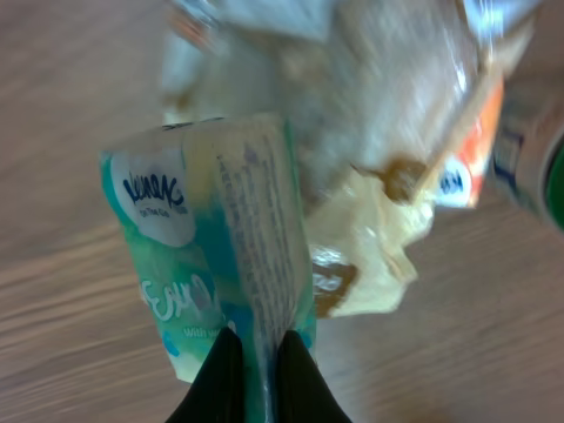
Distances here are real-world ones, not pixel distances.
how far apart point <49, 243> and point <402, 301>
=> Around 219 mm.
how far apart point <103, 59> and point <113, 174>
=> Around 119 mm.
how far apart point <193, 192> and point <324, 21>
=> Around 108 mm.
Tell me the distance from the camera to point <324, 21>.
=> Around 150 mm.
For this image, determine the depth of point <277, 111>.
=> Around 191 mm.
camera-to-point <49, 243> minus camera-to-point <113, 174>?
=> Around 126 mm.
